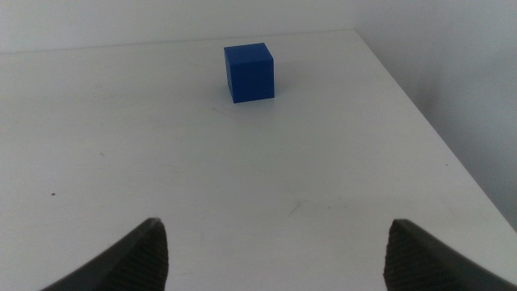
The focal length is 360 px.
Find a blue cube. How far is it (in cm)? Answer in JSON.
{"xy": [250, 72], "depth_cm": 42.5}
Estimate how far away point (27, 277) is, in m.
0.261
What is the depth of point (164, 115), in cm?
43.2
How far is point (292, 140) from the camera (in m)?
0.381
